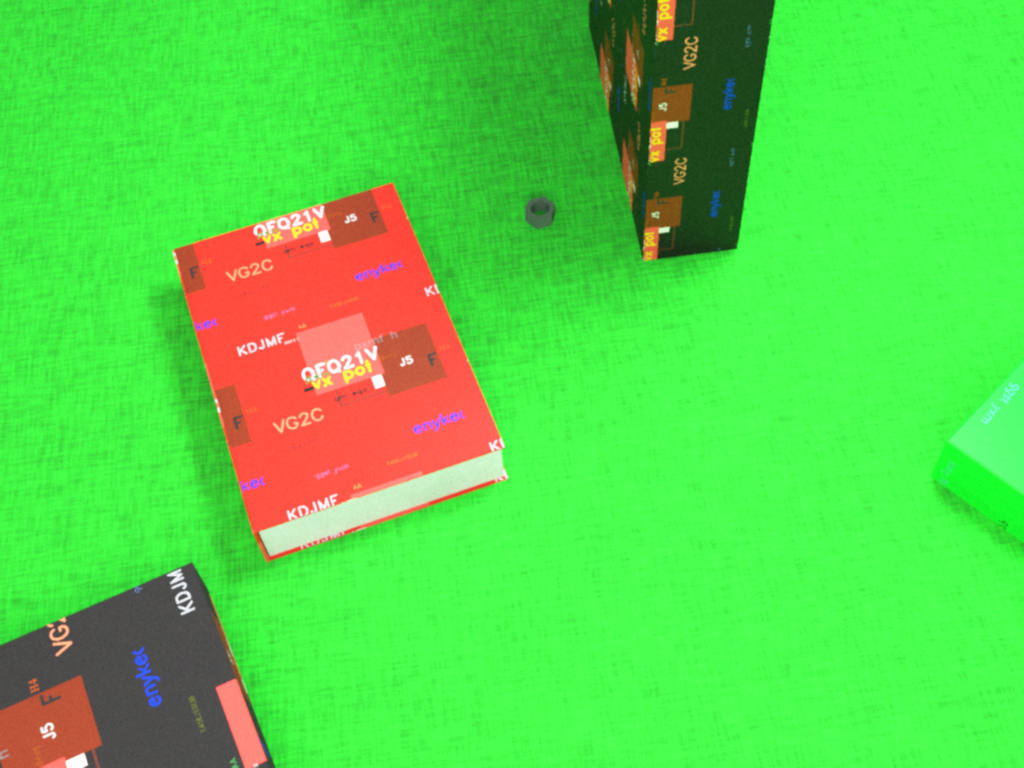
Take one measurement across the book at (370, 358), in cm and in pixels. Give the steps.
Physical span: about 12.8 cm
Edges: (217, 406), (455, 333)
Span in pixels = sqrt((455 - 217)^2 + (406 - 333)^2) = 249 px
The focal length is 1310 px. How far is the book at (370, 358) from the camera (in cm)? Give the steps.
Depth = focal length * physical span / span in pixels = 1310 * 12.8 / 249 = 67.3 cm
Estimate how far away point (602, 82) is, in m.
0.820
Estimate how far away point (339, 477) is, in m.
0.639
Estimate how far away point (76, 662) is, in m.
0.592
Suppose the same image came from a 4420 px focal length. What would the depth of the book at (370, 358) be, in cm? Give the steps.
Depth = focal length * physical span / span in pixels = 4420 * 12.8 / 249 = 227.2 cm
